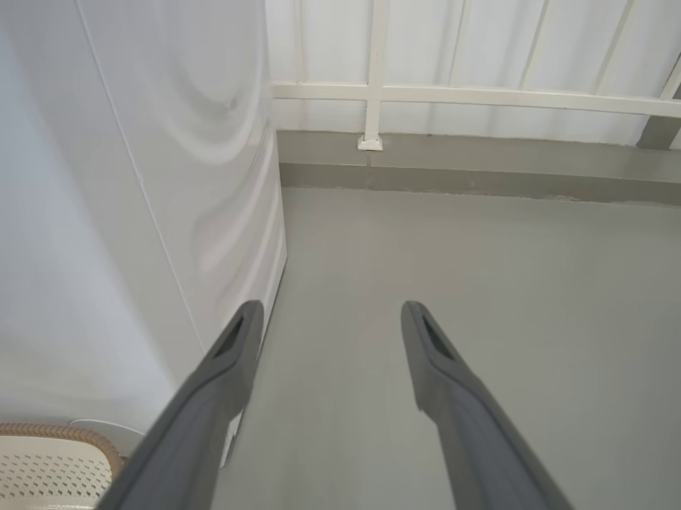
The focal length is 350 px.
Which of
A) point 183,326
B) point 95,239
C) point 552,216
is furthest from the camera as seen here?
point 552,216

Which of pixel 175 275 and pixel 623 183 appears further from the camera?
pixel 623 183

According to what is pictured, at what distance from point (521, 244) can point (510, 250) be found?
0.122ft

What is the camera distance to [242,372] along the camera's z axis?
0.078 m

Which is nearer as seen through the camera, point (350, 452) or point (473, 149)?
point (350, 452)

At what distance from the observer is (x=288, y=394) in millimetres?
496

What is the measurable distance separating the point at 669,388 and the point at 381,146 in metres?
0.765

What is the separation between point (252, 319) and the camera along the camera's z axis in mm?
92

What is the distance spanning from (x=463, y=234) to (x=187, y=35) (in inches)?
26.64

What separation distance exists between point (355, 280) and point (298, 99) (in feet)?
1.969

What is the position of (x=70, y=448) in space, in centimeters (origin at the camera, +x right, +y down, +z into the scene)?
(-27.0, 19.4, 32.4)

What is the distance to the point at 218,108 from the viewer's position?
0.316 meters

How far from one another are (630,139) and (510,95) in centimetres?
47.8

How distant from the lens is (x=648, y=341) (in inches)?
22.74

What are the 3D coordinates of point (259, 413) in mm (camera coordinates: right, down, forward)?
(-112, 219, 474)

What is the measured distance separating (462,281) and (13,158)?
0.661 m

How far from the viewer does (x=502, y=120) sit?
1.043 meters

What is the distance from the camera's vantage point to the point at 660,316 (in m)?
0.616

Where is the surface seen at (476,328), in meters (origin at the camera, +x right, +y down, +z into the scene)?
(0.226, 0.123, 0.595)

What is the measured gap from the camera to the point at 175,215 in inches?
9.92

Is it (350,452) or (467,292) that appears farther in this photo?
(467,292)

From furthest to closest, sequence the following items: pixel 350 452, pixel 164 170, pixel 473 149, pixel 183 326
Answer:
pixel 473 149
pixel 350 452
pixel 183 326
pixel 164 170

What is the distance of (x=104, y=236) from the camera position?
7.19 inches
